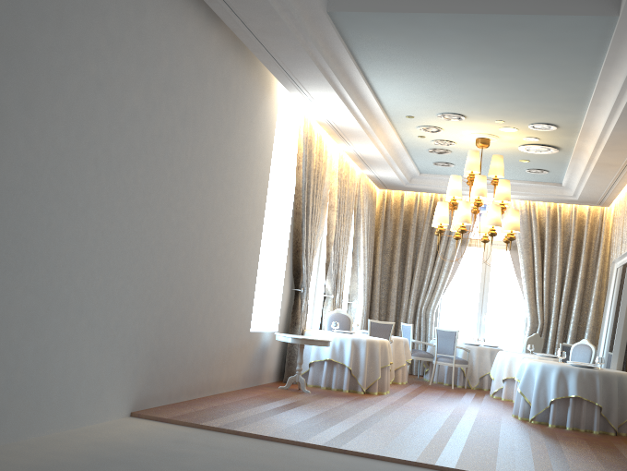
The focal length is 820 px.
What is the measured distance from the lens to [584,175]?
48.9 feet

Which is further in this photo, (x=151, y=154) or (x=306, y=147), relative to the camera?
(x=306, y=147)

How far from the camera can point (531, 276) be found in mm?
17831

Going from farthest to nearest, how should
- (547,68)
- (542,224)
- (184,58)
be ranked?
(542,224)
(547,68)
(184,58)

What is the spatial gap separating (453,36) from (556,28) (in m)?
1.11

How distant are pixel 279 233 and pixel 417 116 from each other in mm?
2808

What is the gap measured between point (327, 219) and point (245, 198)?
469 centimetres

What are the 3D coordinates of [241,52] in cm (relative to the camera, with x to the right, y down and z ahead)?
(-88, -221, 978)

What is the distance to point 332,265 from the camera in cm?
1506

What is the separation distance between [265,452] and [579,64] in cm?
575

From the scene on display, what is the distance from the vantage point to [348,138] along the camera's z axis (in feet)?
45.1

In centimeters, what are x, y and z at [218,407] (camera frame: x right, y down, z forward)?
(-103, 186, 892)

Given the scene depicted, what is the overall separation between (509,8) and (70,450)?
5803 mm

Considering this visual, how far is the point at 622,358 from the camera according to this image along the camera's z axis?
1228cm

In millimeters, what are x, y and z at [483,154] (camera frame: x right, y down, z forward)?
(3102, -1479, 15042)

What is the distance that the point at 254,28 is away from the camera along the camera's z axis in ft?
28.4

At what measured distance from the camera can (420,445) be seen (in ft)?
26.6

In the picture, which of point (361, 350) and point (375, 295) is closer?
point (361, 350)

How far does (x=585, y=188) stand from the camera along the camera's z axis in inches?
625

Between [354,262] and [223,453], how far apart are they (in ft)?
36.3

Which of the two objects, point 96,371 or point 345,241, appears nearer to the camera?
point 96,371

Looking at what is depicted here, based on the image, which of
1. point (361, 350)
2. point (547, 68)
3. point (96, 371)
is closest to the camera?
point (96, 371)

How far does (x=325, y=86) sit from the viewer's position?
419 inches
